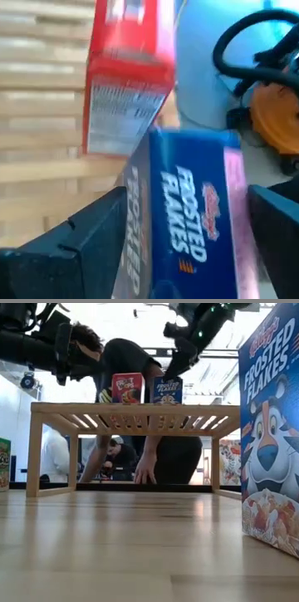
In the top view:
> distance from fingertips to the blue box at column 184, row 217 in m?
0.021 m
